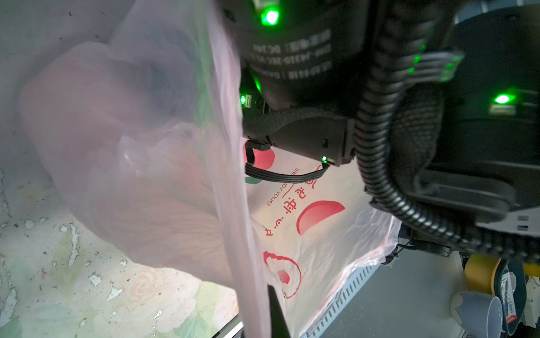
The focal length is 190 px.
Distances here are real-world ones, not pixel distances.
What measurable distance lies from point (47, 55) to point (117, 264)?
0.704ft

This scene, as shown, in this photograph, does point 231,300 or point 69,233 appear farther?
point 231,300

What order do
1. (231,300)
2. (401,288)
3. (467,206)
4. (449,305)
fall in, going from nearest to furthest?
(467,206) < (231,300) < (401,288) < (449,305)

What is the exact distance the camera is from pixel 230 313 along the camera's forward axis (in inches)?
10.81

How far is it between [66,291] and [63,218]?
72mm

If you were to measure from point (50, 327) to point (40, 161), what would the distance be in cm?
15.8

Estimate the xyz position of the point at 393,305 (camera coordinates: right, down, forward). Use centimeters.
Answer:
(30.4, 27.6, 44.2)

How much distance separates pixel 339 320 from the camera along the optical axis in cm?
36.3

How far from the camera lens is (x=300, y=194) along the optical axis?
0.252m

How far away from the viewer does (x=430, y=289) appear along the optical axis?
0.518m

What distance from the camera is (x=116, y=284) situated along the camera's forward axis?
21.5cm

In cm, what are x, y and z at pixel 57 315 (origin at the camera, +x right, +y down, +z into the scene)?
(-21.3, 13.0, 19.2)

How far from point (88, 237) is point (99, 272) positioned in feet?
0.128

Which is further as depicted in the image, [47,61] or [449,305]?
[449,305]

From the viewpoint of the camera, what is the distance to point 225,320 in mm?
271

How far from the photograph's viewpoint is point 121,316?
217 millimetres

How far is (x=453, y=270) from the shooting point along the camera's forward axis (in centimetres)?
57.8

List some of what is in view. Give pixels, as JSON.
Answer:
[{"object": "thin translucent pale-pink plastic bag", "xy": [321, 248]}]
